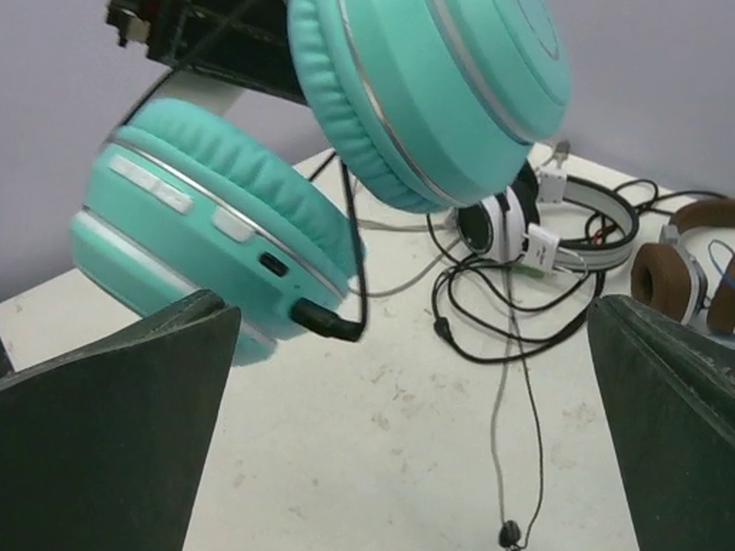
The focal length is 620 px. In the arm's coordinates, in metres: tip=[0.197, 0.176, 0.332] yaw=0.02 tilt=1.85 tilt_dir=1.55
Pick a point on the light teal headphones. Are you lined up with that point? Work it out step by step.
Light teal headphones: pixel (423, 44)
Spot straight below the gripper: below the picture
Offset right in the picture ~ 0.009 m
Offset up in the picture ~ 0.025 m
Picture right, in the arm's axes = (cos(yaw), sin(yaw)) = (cos(0.02), sin(0.02)) = (1.000, 0.020)
Picture up, in the arm's axes = (-sin(yaw), cos(yaw)) = (-0.020, 1.000)
Move = offset right * picture right + offset up * picture up = 0.009 * (1.000, 0.020) + 0.025 * (-0.020, 1.000) = (0.008, 0.025) m
Goal = tip + move = (0.197, 0.176) + (0.008, 0.025) = (0.205, 0.201) m
Distance to move = sqrt(0.008**2 + 0.025**2) = 0.026 m
Lined up (within 0.02 m)? 0.026 >= 0.02, so no
